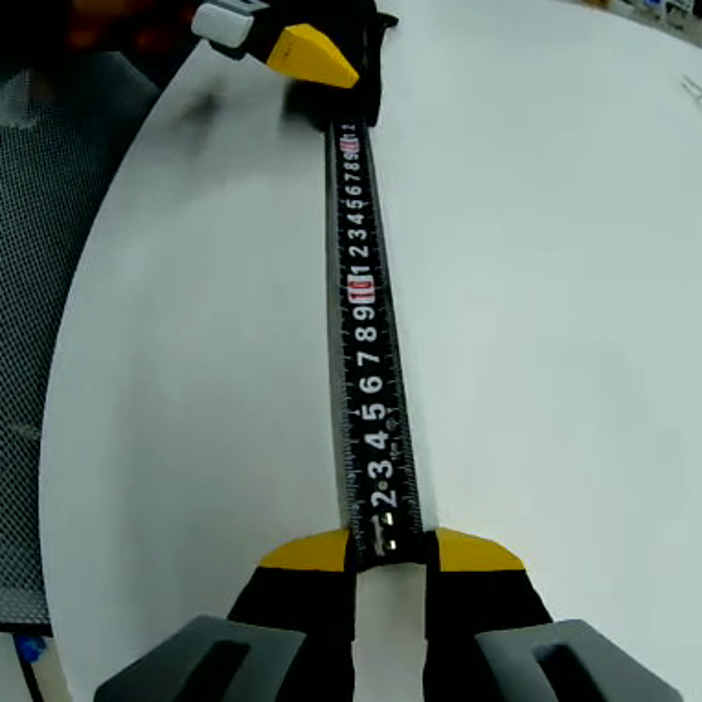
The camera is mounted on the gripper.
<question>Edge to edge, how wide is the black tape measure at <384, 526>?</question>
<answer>0.023 m or so.</answer>
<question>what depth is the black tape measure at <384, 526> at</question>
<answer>0.105 m.</answer>
